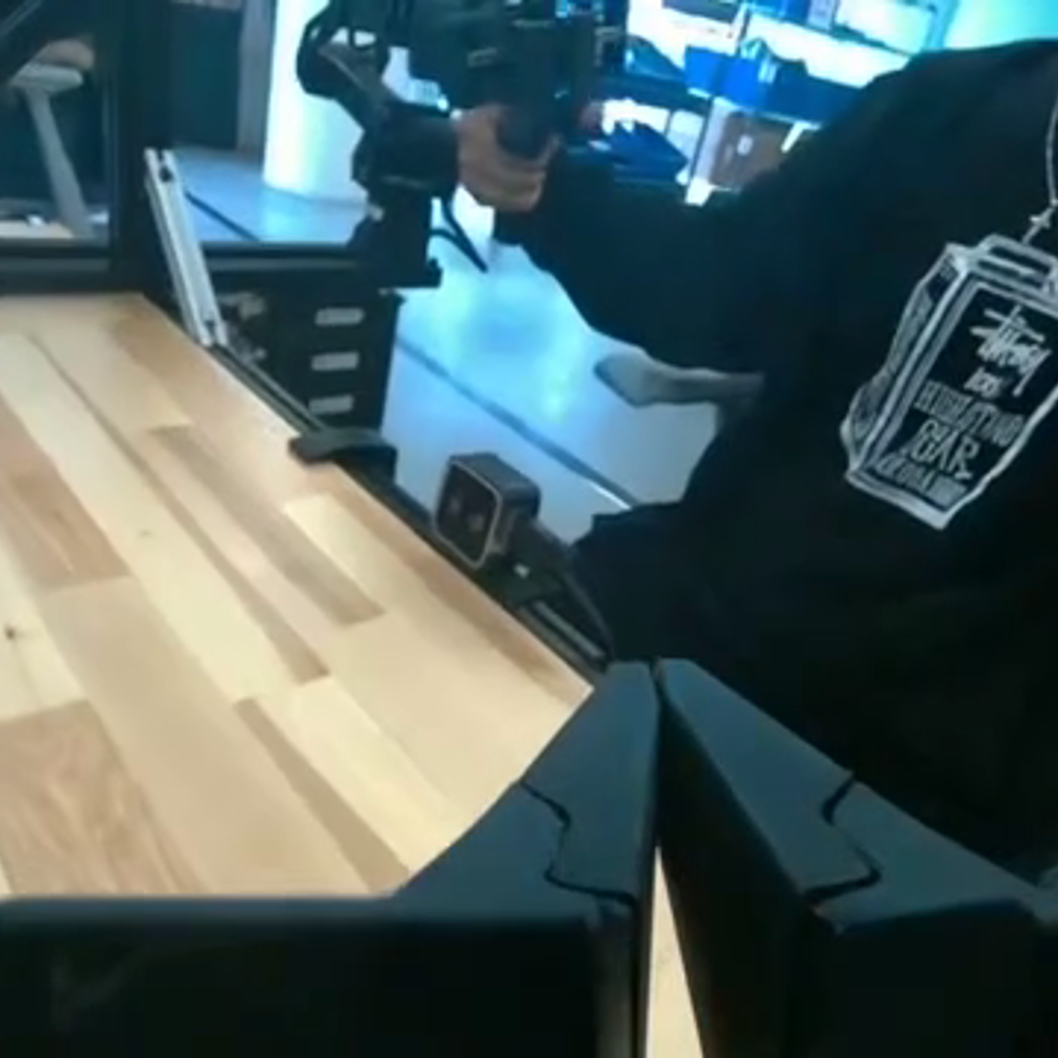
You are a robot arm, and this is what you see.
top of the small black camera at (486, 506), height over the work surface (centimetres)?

Its top is 5.4 cm up.

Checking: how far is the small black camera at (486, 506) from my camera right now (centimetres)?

Looks like 46.6 cm.

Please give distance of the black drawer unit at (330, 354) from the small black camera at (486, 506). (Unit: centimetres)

Somewhere around 46.1 cm.

